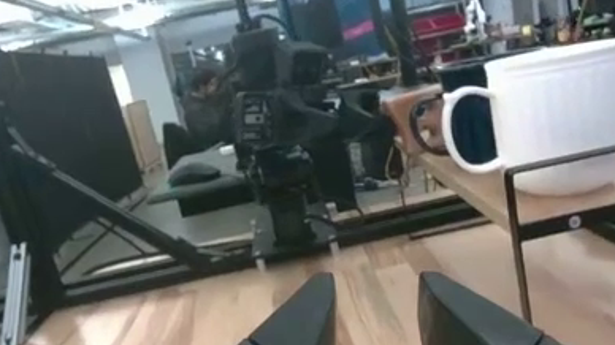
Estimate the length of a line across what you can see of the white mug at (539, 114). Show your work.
True span: about 6.6 cm
Edge pixels: (526, 54), (549, 158)
Span in pixels = sqrt((549 - 526)^2 + (158 - 54)^2) = 107 px
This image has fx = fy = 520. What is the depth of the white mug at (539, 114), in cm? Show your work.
Depth = focal length * true span / span in pixels = 520 * 6.6 / 107 = 32.1 cm
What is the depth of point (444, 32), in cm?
440.1
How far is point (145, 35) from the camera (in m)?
4.05
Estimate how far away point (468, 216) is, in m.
0.76
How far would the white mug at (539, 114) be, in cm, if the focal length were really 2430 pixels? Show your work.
Depth = focal length * true span / span in pixels = 2430 * 6.6 / 107 = 149.9 cm
